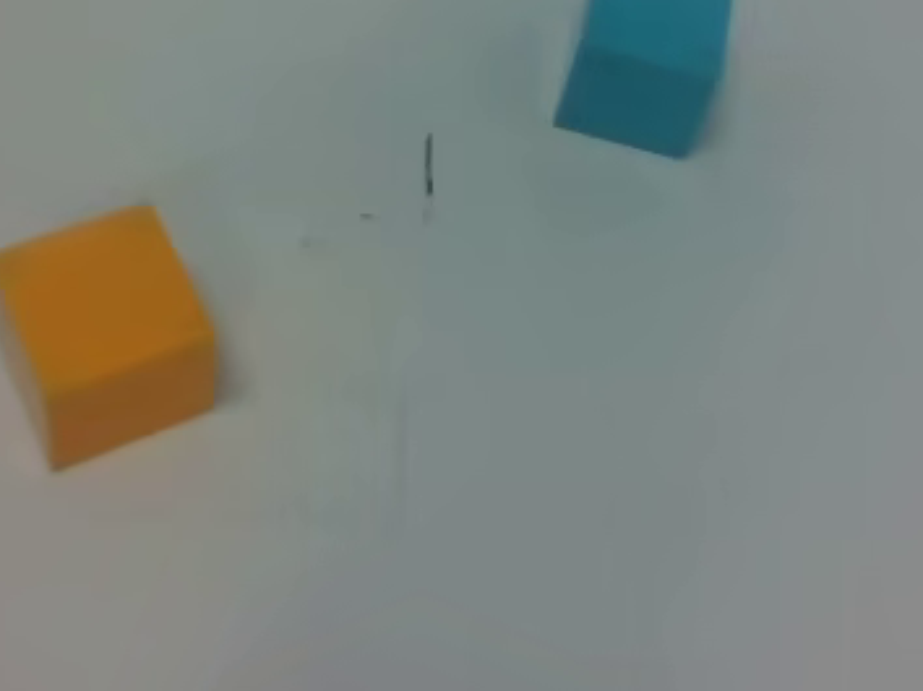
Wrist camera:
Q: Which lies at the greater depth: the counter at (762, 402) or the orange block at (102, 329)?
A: The counter
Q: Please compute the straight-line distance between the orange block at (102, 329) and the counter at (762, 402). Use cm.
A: 17.3 centimetres
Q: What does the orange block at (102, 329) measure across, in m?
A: 0.043 metres
